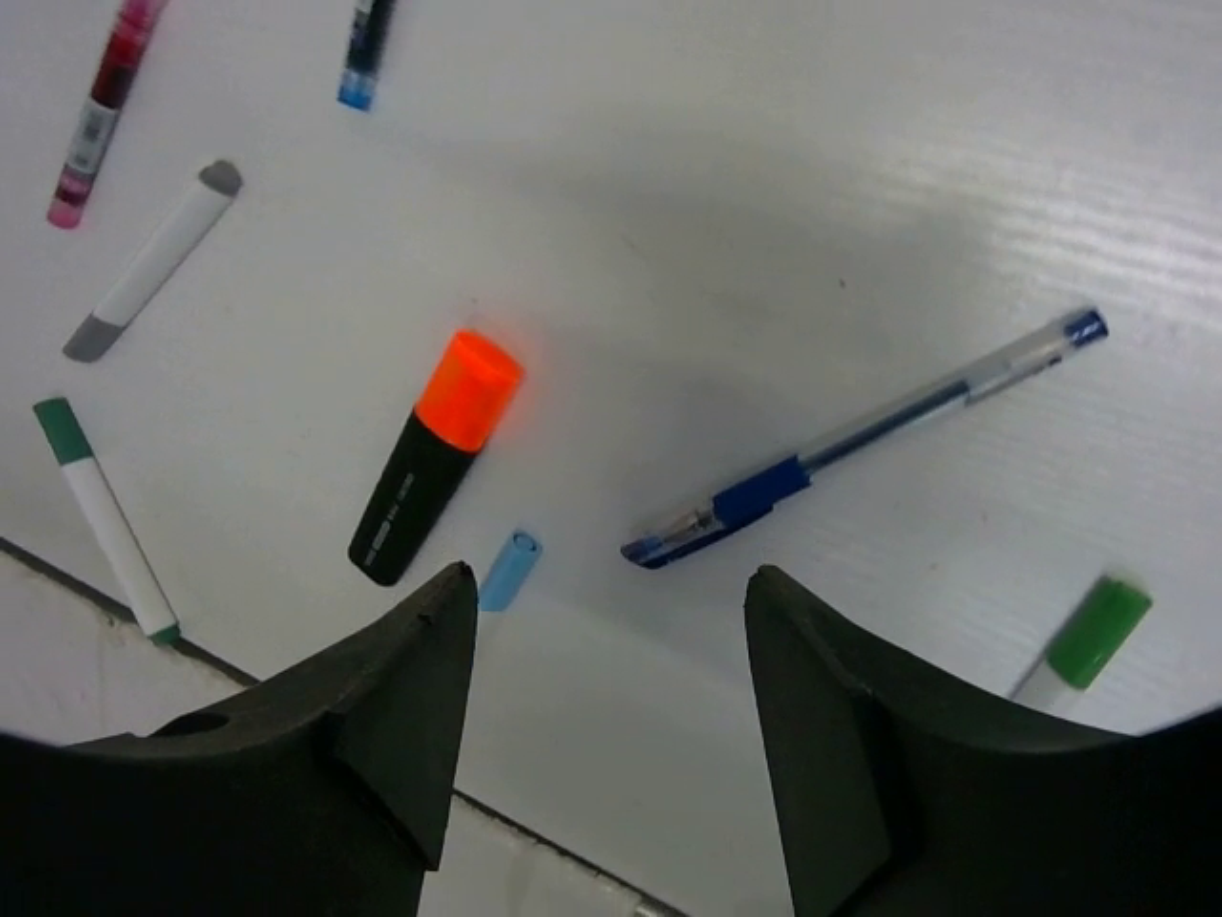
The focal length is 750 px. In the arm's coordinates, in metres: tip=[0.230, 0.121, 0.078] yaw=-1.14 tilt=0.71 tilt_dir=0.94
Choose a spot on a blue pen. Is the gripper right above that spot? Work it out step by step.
Blue pen: at (690, 530)
Where the gripper would land: (730, 469)
Gap right in the picture ≈ -0.011 m
Gap up in the picture ≈ -0.020 m
Picture right, in the arm's axes = (cos(yaw), sin(yaw)) = (cos(-1.14), sin(-1.14)) = (0.418, -0.909)
Picture up, in the arm's axes = (-sin(yaw), cos(yaw)) = (0.909, 0.418)
Move = gap right · picture right + gap up · picture up = -0.011 · (0.418, -0.909) + (-0.020) · (0.909, 0.418) = (-0.023, 0.002) m
New position = tip + move = (0.230, 0.121) + (-0.023, 0.002) = (0.207, 0.123) m
Length of the move = √((-0.023)² + 0.002²) = 0.023 m
Lined up (within 0.02 m)? 0.023 ≥ 0.02, so no
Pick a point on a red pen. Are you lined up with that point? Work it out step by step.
Red pen: at (121, 75)
Where the gripper would land: (730, 469)
Gap right in the picture ≈ -0.229 m
Gap up in the picture ≈ 0.131 m
Picture right, in the arm's axes = (cos(yaw), sin(yaw)) = (cos(-1.14), sin(-1.14)) = (0.418, -0.909)
Picture up, in the arm's axes = (-sin(yaw), cos(yaw)) = (0.909, 0.418)
Move = gap right · picture right + gap up · picture up = -0.229 · (0.418, -0.909) + 0.131 · (0.909, 0.418) = (0.023, 0.263) m
New position = tip + move = (0.230, 0.121) + (0.023, 0.263) = (0.253, 0.384) m
Length of the move = √(0.023² + 0.263²) = 0.264 m
Lined up (within 0.02 m)? 0.264 ≥ 0.02, so no
